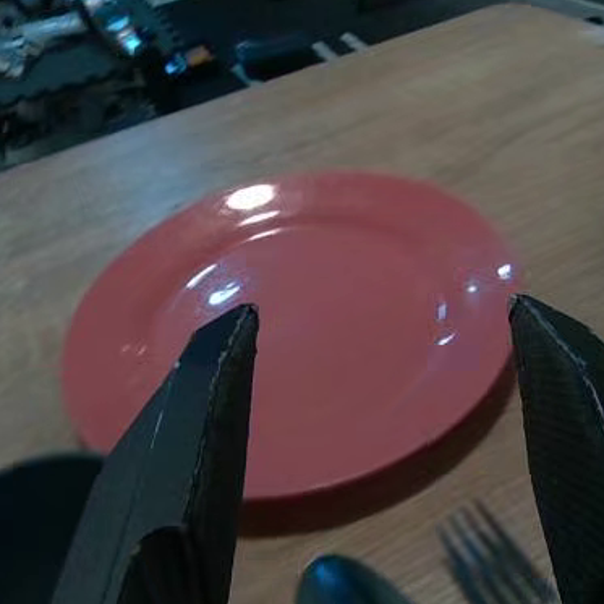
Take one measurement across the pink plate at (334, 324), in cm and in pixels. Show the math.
Physical size ≈ 19.6 cm
Endpoints: (65, 392), (516, 279)
Size in pixels = √((516 - 65)² + (392 - 279)²) = 465 px
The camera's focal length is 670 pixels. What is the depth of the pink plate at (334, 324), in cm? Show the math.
Distance = focal length · physical size / size in pixels = 670 · 19.6 / 465 = 28.2 cm
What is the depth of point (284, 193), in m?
0.38
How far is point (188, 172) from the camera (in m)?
0.44
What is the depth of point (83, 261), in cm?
36.8
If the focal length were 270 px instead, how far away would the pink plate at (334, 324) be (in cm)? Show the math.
Distance = focal length · physical size / size in pixels = 270 · 19.6 / 465 = 11.4 cm
